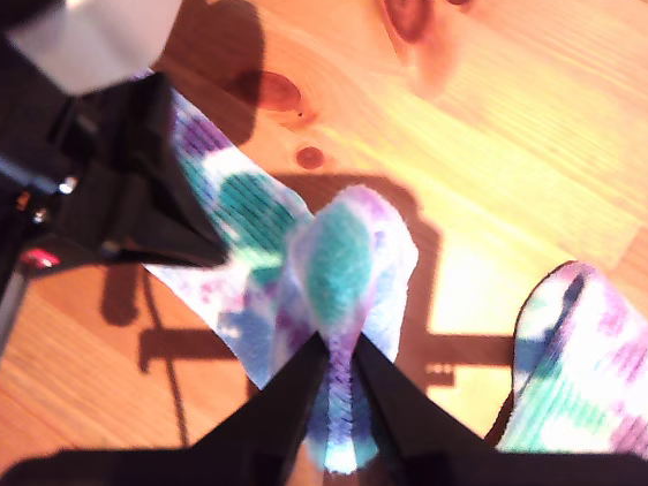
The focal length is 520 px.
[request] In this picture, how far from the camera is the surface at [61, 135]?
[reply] approximately 15.8 cm
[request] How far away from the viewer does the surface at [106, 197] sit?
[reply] approximately 16.7 cm
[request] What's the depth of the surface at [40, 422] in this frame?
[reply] approximately 27.1 cm
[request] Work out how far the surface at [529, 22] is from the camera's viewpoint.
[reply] approximately 25.5 cm
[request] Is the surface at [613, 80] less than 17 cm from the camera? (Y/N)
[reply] N
